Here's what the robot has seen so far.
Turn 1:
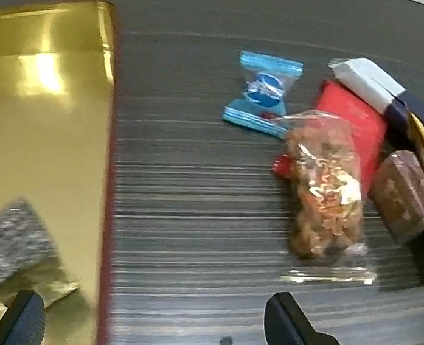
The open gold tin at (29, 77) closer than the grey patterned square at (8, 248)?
No
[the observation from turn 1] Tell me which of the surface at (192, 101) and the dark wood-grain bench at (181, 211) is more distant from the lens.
surface at (192, 101)
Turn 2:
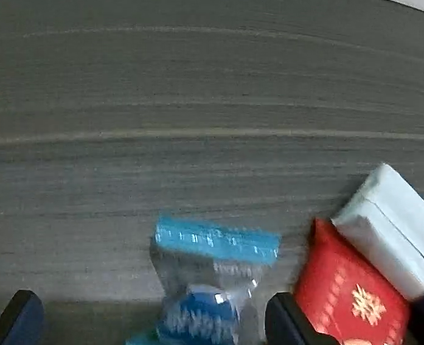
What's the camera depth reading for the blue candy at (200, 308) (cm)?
11.4
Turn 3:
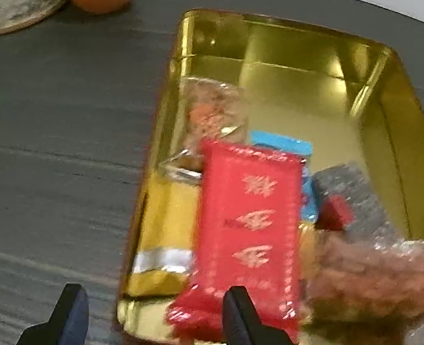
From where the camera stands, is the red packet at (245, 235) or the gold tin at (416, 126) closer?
red packet
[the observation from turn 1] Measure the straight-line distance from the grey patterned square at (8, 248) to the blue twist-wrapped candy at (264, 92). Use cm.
17.8
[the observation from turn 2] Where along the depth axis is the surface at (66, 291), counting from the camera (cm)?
12.8
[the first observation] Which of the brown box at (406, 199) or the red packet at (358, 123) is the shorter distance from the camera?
brown box
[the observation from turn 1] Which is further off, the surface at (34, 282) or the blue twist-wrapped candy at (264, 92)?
blue twist-wrapped candy at (264, 92)
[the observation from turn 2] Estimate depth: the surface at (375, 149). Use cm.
19.6
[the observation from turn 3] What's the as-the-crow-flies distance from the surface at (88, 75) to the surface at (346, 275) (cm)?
23.7
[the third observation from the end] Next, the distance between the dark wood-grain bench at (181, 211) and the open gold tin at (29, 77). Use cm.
15.5
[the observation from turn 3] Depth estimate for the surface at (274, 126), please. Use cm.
26.8
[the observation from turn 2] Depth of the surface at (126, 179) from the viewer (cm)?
15.5
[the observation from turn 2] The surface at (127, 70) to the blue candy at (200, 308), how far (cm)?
12.5
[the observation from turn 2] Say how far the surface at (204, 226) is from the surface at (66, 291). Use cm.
5.7
